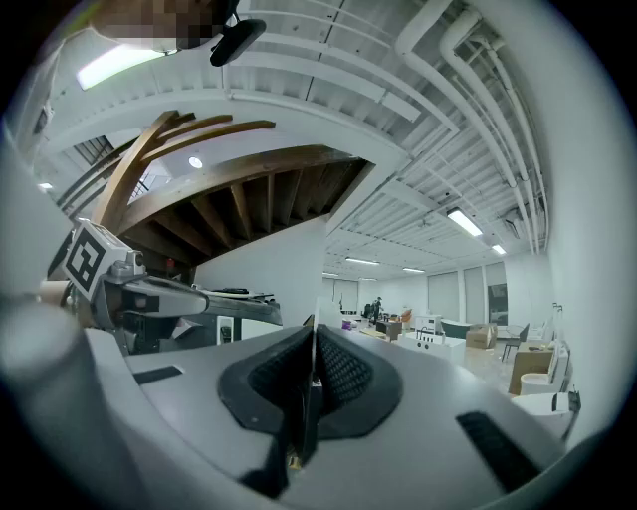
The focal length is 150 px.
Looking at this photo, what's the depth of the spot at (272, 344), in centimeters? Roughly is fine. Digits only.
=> 7
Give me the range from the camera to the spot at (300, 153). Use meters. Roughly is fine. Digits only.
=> 1.01
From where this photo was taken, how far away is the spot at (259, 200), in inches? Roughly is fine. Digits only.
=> 50
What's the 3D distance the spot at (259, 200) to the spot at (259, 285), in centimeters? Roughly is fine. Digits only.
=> 113
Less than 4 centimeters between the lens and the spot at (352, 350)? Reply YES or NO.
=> NO
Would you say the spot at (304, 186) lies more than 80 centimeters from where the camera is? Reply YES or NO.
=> YES
